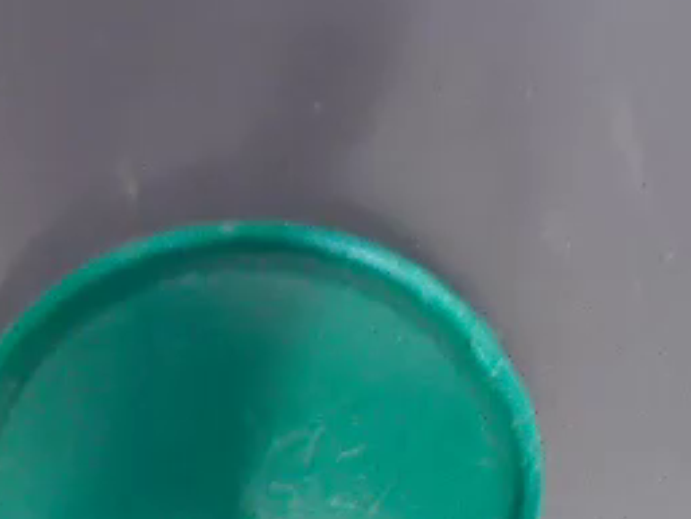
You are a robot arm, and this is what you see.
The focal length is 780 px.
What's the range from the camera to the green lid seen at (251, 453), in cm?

10.1 cm

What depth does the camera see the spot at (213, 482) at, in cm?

10.0 cm

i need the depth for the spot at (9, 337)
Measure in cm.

9.3 cm

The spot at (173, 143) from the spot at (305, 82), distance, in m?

0.021 m

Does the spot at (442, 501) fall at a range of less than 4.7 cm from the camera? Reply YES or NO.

NO

